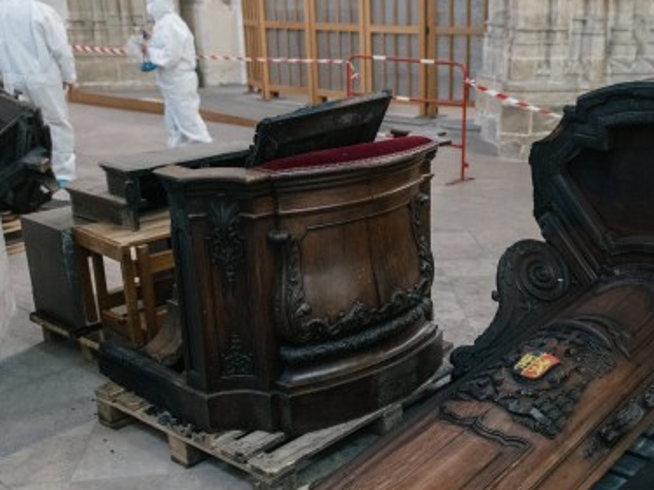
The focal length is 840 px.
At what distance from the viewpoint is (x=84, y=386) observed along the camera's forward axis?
3.92 m

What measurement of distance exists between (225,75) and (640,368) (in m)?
12.1

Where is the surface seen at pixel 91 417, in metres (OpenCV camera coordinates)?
(-0.97, 0.72, 3.63)

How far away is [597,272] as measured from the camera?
2.97 m

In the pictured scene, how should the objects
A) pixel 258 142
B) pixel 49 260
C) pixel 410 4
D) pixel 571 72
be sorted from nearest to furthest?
1. pixel 258 142
2. pixel 49 260
3. pixel 571 72
4. pixel 410 4

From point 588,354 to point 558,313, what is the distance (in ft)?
1.23

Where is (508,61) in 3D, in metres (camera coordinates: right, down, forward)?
(1.72, -1.73, 8.00)

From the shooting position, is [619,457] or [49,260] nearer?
[619,457]

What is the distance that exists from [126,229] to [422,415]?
5.39 feet

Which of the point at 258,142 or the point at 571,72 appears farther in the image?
the point at 571,72

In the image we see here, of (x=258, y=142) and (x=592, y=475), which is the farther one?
(x=258, y=142)

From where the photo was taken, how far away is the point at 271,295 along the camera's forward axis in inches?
115

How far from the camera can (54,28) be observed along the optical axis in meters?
7.69

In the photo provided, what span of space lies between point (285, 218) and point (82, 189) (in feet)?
4.32

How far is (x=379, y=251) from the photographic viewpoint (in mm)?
3102

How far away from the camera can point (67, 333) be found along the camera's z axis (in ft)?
13.6

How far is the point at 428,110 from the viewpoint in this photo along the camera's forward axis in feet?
33.8

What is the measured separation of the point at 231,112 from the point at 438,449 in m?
9.12

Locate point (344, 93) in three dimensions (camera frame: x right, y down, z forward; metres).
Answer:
(0.24, -1.91, 10.96)

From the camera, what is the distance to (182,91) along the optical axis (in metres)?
7.72

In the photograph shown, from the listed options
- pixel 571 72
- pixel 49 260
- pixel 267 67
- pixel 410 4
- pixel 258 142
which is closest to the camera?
pixel 258 142

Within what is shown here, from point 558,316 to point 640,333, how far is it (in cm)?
31

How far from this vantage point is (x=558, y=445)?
7.54 feet
